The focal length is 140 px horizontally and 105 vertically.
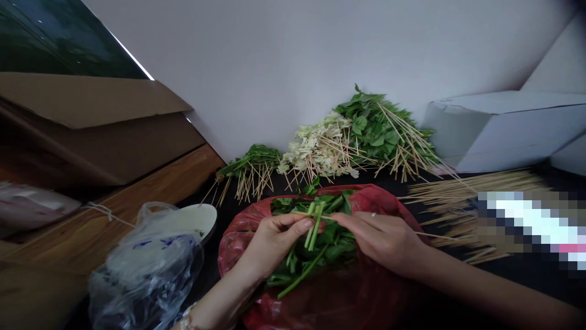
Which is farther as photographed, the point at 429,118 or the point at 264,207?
the point at 429,118

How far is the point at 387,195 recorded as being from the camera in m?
0.27

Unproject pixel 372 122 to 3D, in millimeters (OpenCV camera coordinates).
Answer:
(244, -195, 468)

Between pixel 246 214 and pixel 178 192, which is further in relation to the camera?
pixel 178 192

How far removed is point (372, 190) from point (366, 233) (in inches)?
5.12

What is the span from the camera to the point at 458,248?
0.838 feet

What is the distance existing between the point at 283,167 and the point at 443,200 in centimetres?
49.9

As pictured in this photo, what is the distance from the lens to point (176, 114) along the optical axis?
569mm

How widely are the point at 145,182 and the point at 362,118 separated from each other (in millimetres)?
706

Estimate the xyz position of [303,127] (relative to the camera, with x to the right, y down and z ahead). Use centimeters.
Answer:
(2.0, -19.6, 53.9)

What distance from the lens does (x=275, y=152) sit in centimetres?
61.6

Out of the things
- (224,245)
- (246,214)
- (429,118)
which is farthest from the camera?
(429,118)

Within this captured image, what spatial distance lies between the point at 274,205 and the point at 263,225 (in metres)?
0.12

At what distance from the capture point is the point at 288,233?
194 mm

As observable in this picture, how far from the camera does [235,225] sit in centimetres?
28.8

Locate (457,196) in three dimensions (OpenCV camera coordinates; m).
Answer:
(0.387, 0.095, 0.346)

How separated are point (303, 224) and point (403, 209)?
184mm

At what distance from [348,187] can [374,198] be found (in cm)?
6.8

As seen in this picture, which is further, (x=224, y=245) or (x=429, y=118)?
(x=429, y=118)

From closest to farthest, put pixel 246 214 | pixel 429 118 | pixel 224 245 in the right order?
pixel 224 245 < pixel 246 214 < pixel 429 118

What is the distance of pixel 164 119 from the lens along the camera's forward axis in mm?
514

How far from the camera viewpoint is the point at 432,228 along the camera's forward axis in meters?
0.29

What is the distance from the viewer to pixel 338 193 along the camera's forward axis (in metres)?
0.35
